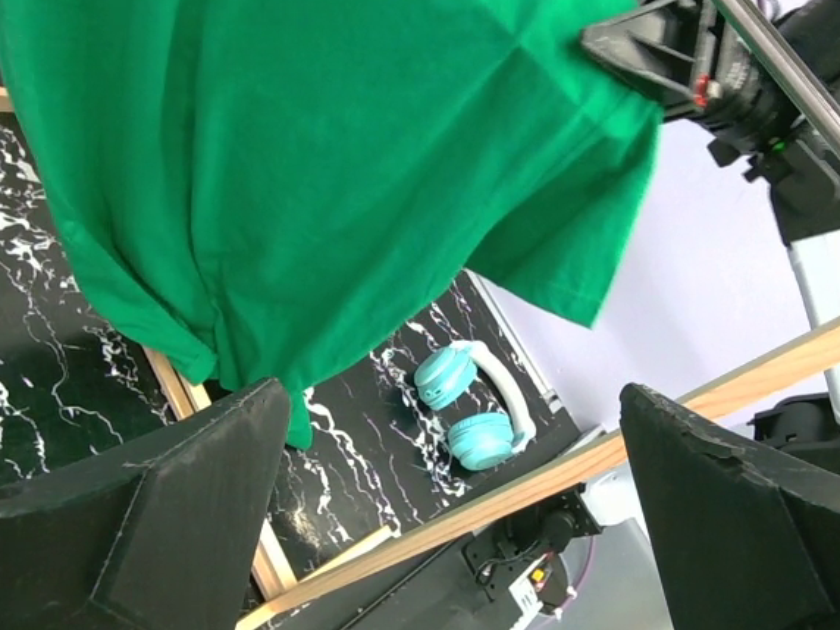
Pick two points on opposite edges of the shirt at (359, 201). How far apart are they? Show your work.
True span ≈ 38.8 cm
Endpoints: (47, 201), (641, 201)
Span in pixels = 641 - 47 = 594 px
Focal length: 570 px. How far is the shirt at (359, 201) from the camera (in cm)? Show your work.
Depth = focal length * true span / span in pixels = 570 * 38.8 / 594 = 37.2 cm
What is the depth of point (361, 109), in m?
0.337
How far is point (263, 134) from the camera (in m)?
0.357
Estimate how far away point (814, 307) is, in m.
0.447
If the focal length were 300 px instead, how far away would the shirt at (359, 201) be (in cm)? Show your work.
Depth = focal length * true span / span in pixels = 300 * 38.8 / 594 = 19.6 cm
